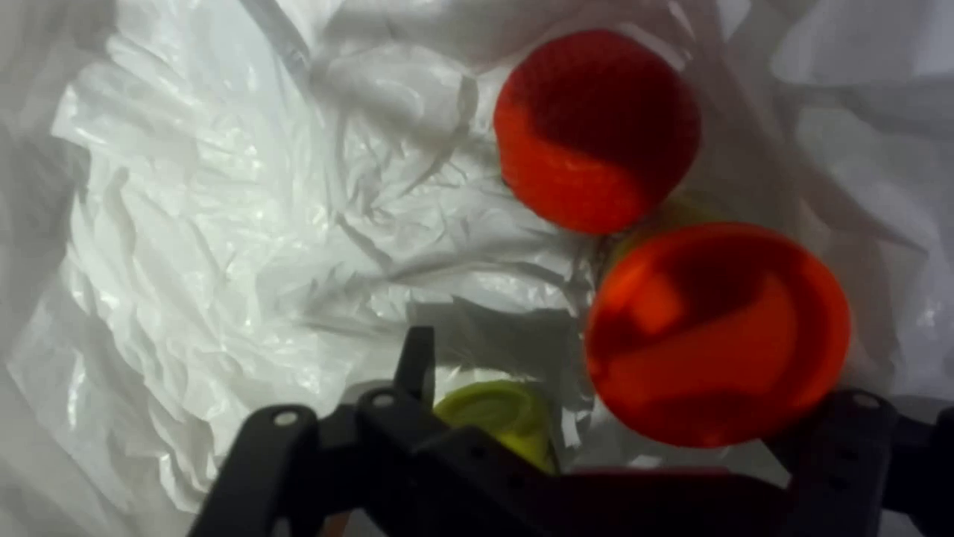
1. teleop here, will the orange-topped tub fit between the pads at 8 cm open? True or false?
True
2. the depth at the orange-topped tub in cm?
It's 11.4 cm away.
